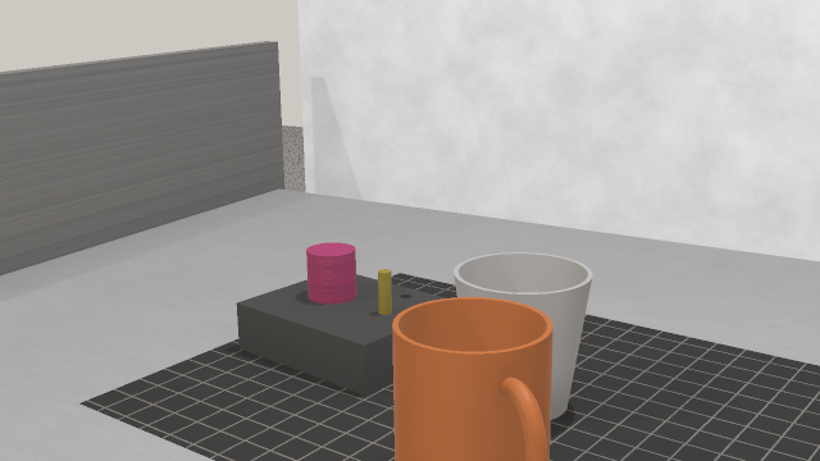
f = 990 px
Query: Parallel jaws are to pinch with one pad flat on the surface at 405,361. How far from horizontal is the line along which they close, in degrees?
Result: 0°
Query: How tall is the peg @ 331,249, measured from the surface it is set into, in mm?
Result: 37 mm
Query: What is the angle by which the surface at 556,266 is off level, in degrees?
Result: 81°
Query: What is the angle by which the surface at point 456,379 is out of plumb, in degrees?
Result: 0°
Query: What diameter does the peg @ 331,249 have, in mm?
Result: 37 mm
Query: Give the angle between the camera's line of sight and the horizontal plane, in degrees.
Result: 15°
